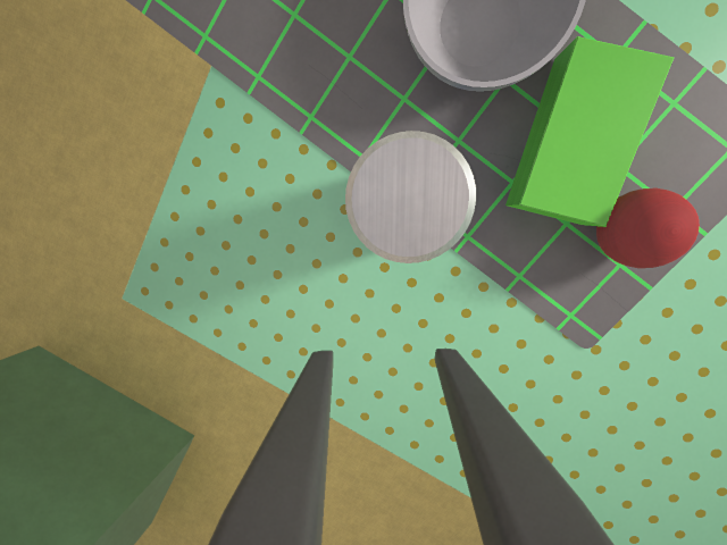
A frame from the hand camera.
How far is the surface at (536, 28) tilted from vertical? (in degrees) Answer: 46
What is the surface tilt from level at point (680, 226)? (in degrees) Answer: 11
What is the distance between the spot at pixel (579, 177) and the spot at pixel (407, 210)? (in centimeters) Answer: 15
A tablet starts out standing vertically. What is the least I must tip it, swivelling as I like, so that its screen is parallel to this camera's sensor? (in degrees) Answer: 77
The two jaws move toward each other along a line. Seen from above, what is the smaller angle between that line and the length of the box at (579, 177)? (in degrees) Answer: 75
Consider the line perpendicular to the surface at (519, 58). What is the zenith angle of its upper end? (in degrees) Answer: 45
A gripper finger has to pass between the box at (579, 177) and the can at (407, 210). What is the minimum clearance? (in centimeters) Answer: 5
